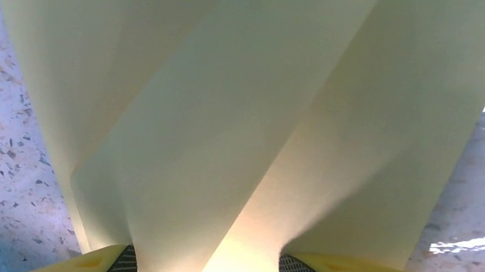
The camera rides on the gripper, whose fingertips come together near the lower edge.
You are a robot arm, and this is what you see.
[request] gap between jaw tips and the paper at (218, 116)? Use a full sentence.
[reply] The separation between the fingertips and the paper at (218, 116) measures 4.5 cm.
